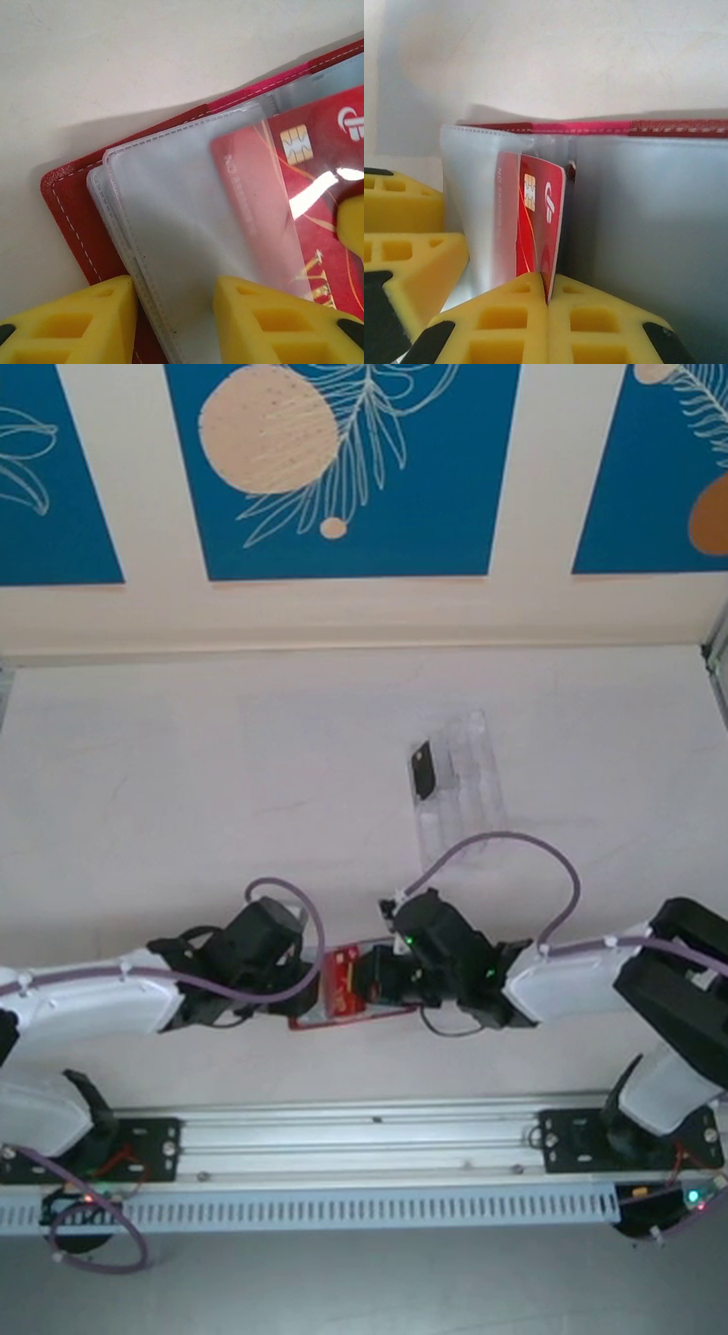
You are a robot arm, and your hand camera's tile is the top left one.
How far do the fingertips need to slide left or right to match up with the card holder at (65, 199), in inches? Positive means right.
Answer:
-1.2
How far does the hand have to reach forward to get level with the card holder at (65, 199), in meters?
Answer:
0.007
